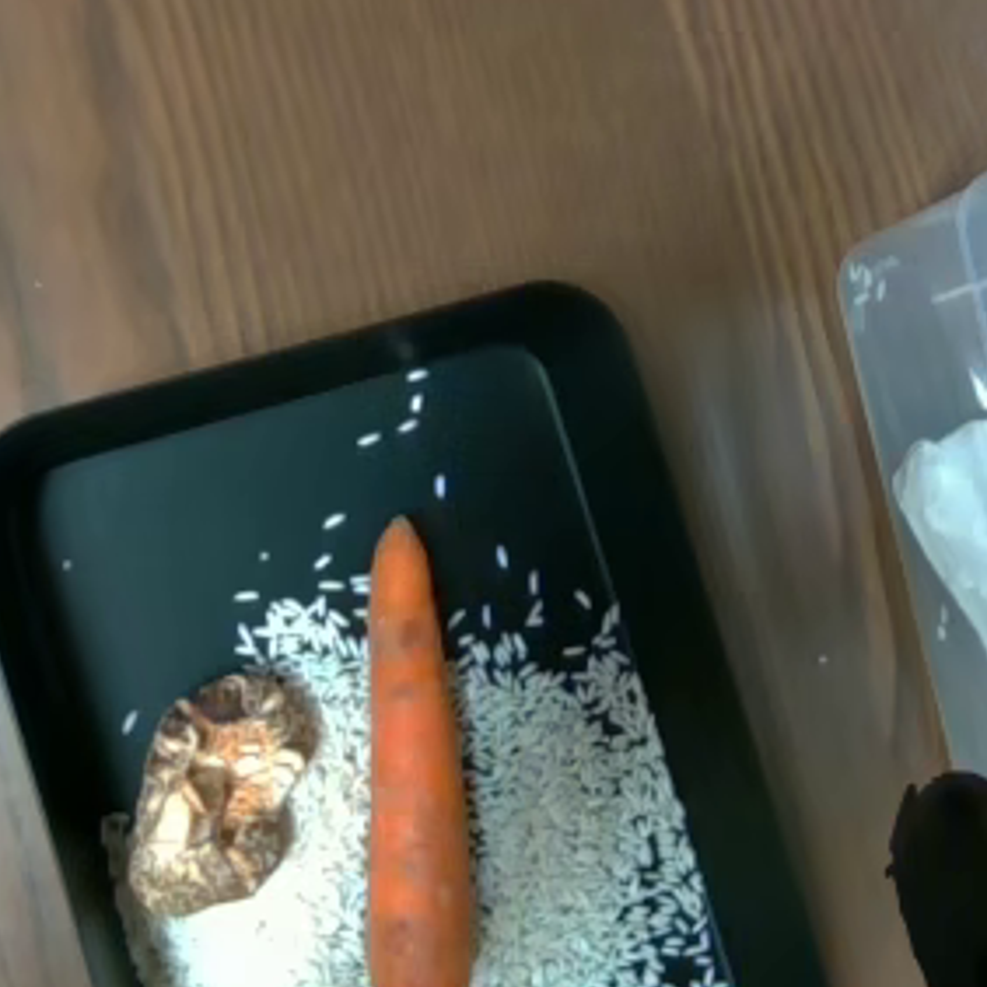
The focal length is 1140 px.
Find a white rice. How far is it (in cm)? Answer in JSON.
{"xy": [586, 873], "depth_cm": 33.9}
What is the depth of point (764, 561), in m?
0.369
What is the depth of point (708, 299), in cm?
37.5
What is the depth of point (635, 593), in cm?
34.6
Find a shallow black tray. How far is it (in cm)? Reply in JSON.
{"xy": [183, 477], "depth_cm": 32.6}
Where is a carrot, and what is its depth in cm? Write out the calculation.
Position in the image: (421, 862)
Opposite edges: (372, 773), (460, 773)
Size in pixels = 460 − 372 = 88 px
Physical size ≈ 2.4 cm
Depth = focal length × physical size ÷ size in pixels = 1140 × 2.4 ÷ 88 = 31.1 cm
